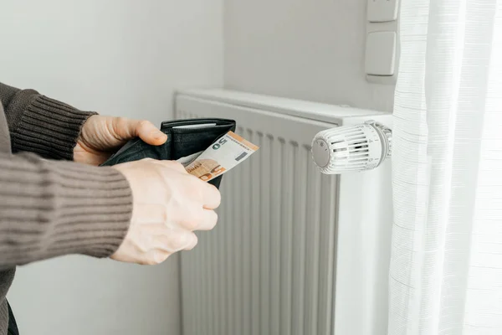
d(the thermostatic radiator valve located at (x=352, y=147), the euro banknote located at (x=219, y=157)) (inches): 5.3
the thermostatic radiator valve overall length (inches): 3.2
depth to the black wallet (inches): 35.3
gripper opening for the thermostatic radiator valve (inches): 1.8
